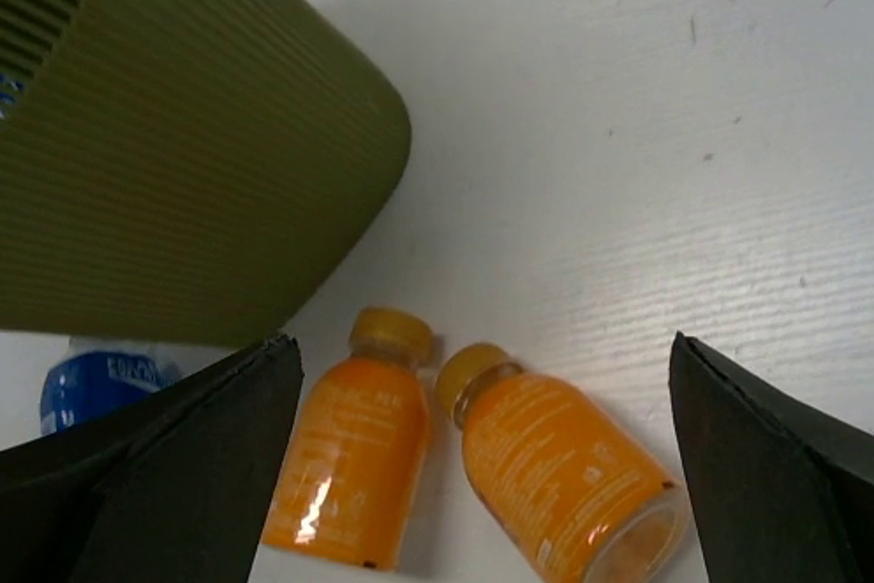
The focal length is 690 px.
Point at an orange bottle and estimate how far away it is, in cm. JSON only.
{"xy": [592, 509], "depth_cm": 23.9}
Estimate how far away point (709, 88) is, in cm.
33.4
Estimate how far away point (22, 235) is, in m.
0.26
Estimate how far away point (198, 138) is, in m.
0.28
